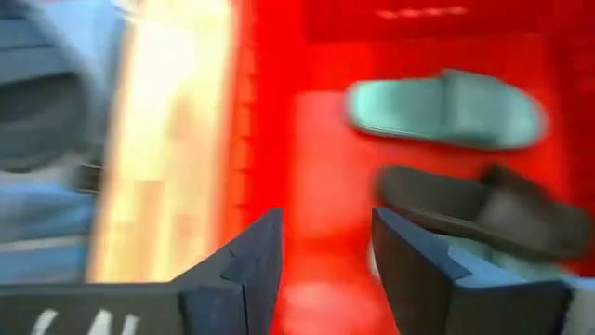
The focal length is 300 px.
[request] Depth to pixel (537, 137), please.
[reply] Roughly 400mm from the viewpoint.
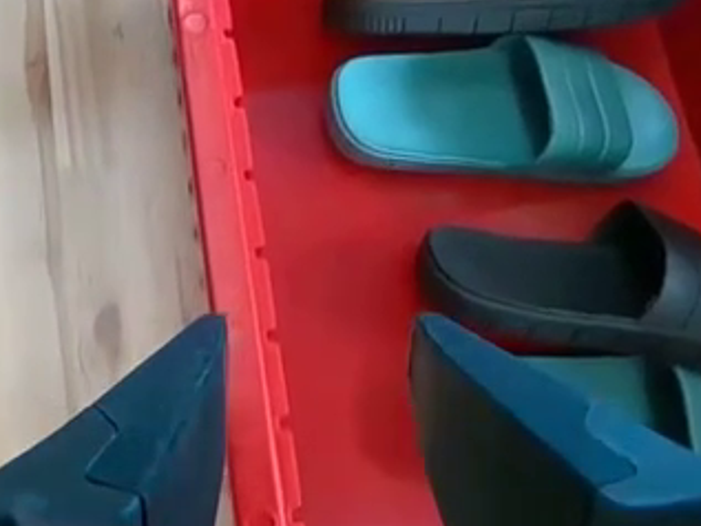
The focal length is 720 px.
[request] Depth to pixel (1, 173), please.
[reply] Roughly 455mm from the viewpoint.
